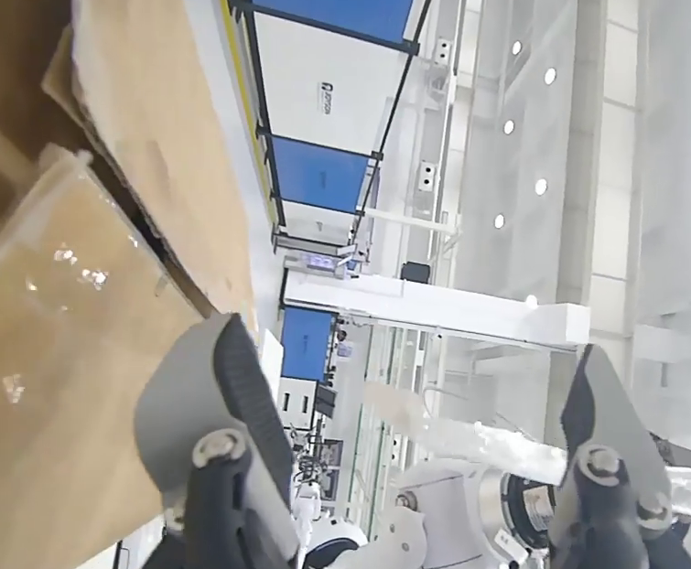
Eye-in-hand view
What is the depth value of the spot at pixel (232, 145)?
The depth is 3.55 m.
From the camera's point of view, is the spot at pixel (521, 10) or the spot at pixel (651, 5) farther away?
The spot at pixel (521, 10) sits farther back.
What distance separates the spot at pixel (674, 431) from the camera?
About 6.77 m from the camera.
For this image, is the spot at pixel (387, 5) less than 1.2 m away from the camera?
no
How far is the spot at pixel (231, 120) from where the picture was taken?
I'd estimate 3.39 m.
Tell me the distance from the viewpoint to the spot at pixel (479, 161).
I'd say 9.87 m.
